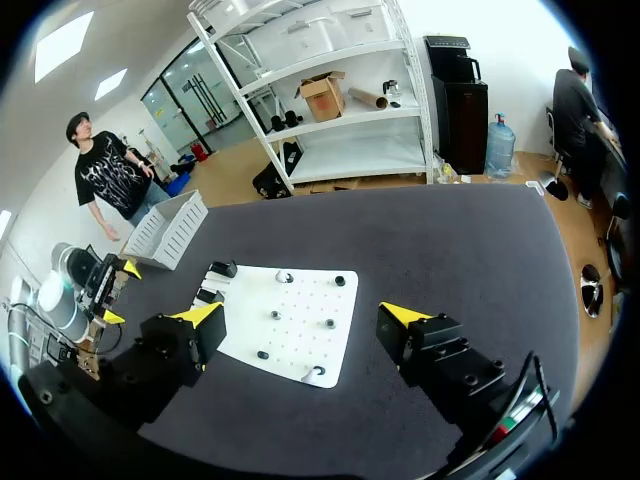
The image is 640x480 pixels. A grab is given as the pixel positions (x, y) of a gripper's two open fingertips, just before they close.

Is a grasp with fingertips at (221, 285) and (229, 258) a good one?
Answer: Yes

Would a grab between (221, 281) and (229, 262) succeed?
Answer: Yes

